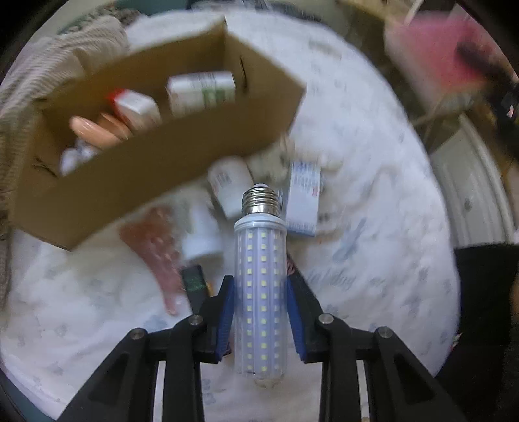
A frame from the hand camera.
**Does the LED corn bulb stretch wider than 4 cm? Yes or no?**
no

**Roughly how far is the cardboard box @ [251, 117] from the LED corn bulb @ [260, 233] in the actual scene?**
around 9.5 cm

